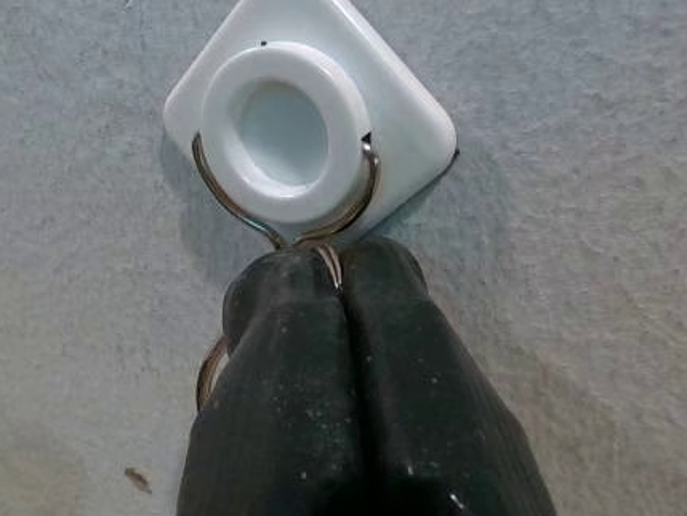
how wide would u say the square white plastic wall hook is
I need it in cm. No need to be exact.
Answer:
4 cm
